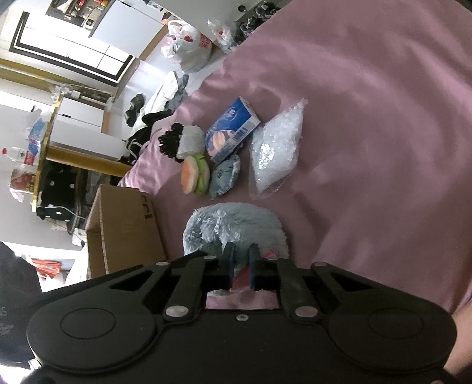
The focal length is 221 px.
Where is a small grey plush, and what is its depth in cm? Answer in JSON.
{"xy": [226, 176], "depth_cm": 22.2}
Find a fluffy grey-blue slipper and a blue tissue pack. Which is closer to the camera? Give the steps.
Fluffy grey-blue slipper: at (236, 227), depth ≈ 14.4 cm
Blue tissue pack: at (230, 132), depth ≈ 22.5 cm
Compare the depths: 14.4 < 22.5
Closer: fluffy grey-blue slipper
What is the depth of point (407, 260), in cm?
11.9
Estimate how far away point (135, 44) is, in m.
1.65
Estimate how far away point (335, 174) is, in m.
0.17
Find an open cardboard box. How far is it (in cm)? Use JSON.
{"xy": [124, 227], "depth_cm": 27.1}
